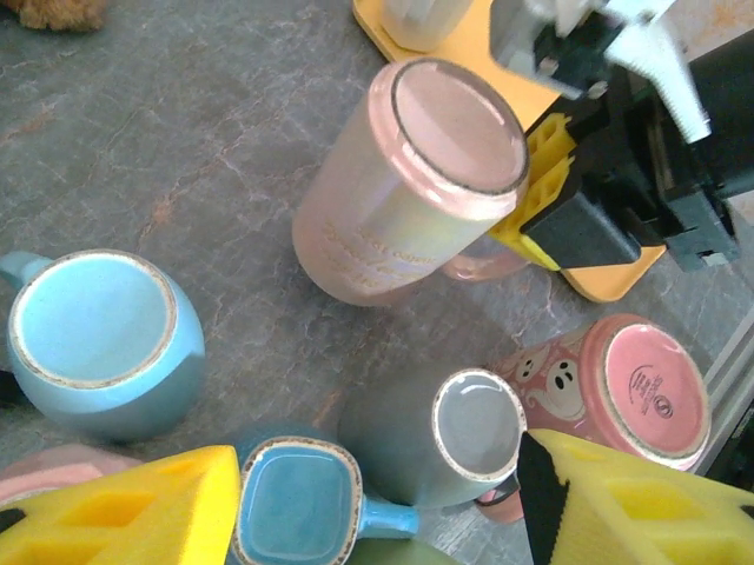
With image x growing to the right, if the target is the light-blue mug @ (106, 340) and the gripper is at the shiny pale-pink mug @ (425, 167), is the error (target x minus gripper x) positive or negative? Negative.
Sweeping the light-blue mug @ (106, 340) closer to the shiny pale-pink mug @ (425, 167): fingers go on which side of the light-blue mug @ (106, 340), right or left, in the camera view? Left.
